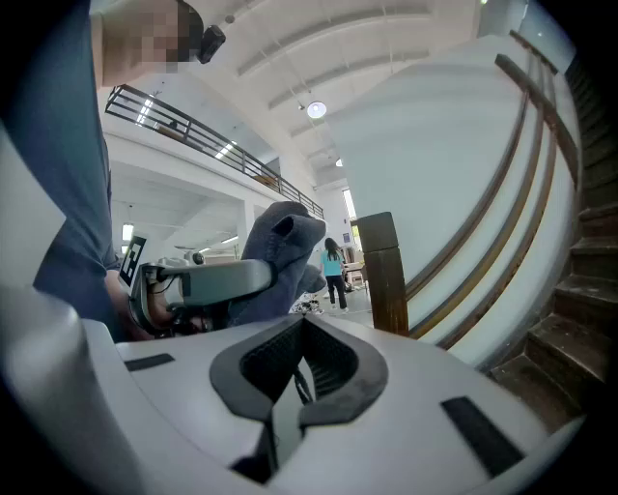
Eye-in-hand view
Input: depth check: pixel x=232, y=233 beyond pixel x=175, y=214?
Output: Yes.
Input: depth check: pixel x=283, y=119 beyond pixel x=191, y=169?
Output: Yes.
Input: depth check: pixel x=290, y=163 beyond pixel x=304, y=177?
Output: No.
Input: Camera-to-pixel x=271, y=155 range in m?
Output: 4.74 m.
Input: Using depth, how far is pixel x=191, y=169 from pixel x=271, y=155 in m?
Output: 3.75 m.
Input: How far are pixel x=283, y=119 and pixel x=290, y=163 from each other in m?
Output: 1.70 m.
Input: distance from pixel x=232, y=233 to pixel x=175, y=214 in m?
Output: 1.82 m.
